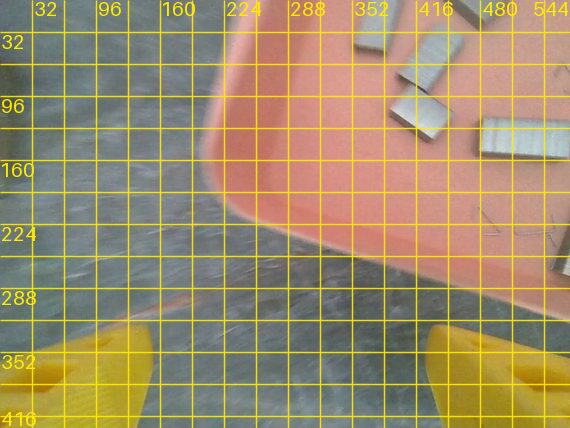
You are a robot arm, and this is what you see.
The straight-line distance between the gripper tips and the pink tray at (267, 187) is 6.3 centimetres.
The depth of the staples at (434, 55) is 12.4 centimetres.
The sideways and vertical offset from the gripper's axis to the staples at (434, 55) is 5.2 centimetres to the right and 6.8 centimetres up.
